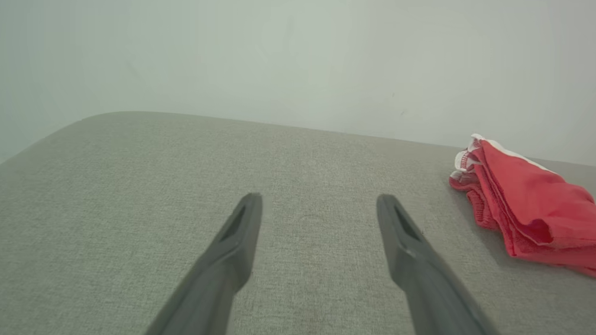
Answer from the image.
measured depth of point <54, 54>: 60 cm
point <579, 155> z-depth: 69 cm
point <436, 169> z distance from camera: 37 cm
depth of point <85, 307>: 18 cm
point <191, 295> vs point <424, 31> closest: point <191, 295>
